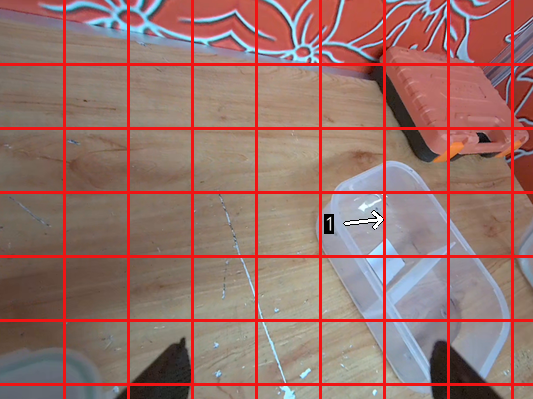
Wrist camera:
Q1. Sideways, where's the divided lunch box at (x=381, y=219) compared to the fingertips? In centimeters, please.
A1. right: 9.3

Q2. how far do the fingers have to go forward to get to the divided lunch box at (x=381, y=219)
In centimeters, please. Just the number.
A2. 24.8

